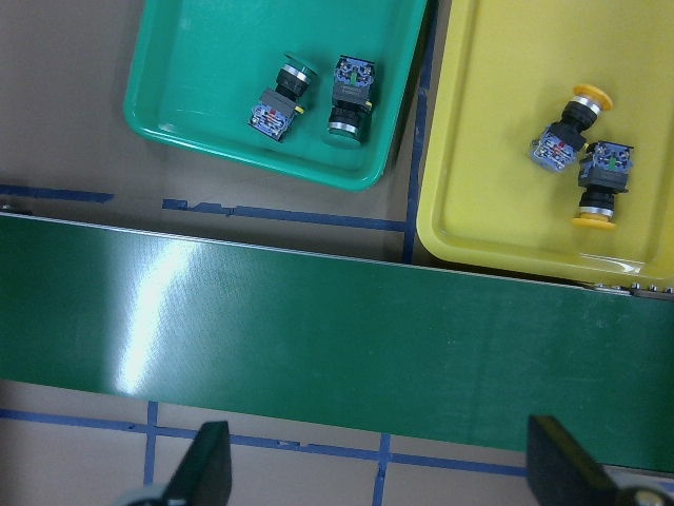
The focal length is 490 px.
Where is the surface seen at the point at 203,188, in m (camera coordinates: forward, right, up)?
(0.491, -0.136, 0.065)

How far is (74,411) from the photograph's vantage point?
1.700 feet

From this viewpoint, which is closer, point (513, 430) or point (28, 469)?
point (513, 430)

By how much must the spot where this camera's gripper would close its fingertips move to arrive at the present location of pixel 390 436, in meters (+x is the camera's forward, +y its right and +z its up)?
(0.340, 0.040, -0.130)

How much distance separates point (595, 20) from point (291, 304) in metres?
0.388

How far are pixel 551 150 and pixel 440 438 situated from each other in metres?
0.276

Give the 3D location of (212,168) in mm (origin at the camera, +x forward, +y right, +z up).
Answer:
(489, -127, 85)

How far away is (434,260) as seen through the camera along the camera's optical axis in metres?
0.485

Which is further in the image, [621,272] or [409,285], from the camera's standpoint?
[621,272]

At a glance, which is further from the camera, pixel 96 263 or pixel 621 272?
pixel 621 272

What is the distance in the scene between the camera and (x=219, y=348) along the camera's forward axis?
0.430 m

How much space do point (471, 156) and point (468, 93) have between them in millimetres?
60

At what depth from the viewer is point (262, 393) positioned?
430 millimetres

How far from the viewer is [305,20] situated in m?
0.472

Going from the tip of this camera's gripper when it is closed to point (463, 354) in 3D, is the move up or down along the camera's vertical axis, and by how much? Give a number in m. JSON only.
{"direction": "down", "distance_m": 0.029}

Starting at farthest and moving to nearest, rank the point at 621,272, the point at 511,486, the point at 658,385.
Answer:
the point at 511,486 → the point at 621,272 → the point at 658,385

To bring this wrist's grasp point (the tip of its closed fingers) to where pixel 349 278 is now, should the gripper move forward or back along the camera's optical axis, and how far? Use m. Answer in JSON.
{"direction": "forward", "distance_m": 0.260}

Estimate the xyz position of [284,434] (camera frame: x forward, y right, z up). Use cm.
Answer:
(50.6, -5.6, -18.8)

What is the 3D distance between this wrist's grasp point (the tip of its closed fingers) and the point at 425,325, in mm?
267

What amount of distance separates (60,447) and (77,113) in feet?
1.155

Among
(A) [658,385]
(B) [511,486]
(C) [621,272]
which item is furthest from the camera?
(B) [511,486]

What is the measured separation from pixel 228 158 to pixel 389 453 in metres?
0.336

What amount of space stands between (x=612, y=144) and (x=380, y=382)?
300mm

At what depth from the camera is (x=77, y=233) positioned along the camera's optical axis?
427 millimetres

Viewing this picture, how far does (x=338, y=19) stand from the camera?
1.543 ft

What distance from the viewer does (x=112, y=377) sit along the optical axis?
17.17 inches

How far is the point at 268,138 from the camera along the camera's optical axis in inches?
18.98
